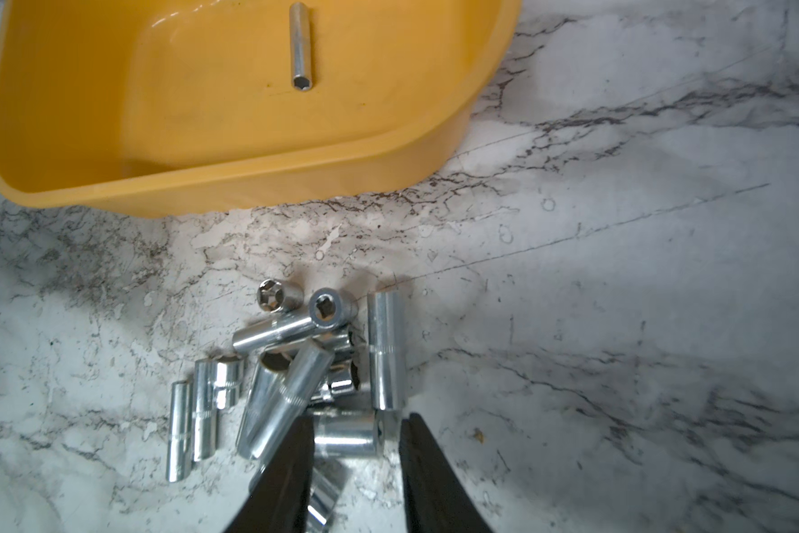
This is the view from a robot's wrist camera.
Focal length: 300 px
**Question:** my fingertips and the short socket at [345, 439]: how far apart, in centimeters? No need to be exact.
**Answer:** 5 cm

